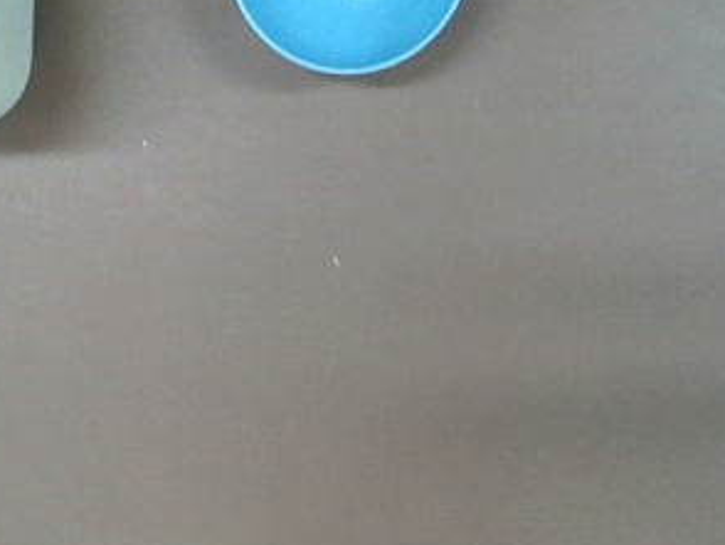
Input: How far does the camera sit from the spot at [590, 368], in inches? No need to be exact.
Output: Approximately 24 inches
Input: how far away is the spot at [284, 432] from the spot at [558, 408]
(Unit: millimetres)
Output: Approximately 173 millimetres
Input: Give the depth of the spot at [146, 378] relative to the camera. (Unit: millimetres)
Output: Approximately 596 millimetres
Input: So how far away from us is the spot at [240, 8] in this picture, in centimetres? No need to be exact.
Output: Approximately 54 centimetres
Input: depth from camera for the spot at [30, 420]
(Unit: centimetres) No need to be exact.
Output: Approximately 60 centimetres
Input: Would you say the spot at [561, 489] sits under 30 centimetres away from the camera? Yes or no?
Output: No
